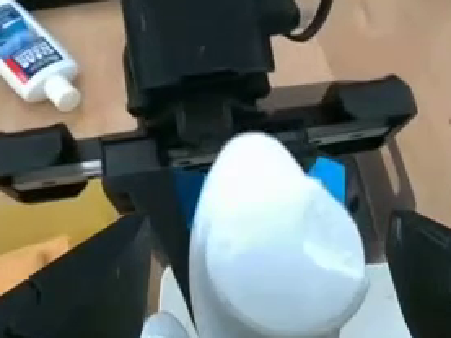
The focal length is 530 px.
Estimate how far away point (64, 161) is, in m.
0.22
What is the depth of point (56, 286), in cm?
7.2
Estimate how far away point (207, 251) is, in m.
0.08
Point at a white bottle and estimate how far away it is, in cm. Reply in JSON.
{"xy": [33, 62], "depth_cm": 53.9}
